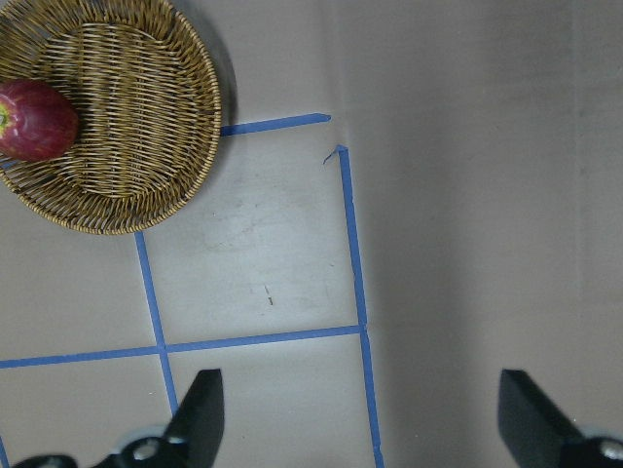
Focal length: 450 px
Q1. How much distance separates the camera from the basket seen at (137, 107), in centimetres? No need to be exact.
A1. 46

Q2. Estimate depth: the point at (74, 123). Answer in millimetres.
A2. 441

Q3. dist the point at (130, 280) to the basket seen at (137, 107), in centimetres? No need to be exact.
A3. 19

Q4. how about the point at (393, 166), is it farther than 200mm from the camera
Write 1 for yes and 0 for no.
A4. 1

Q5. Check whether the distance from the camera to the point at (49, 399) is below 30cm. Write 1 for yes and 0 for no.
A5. 0

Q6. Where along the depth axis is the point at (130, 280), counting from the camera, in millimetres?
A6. 503

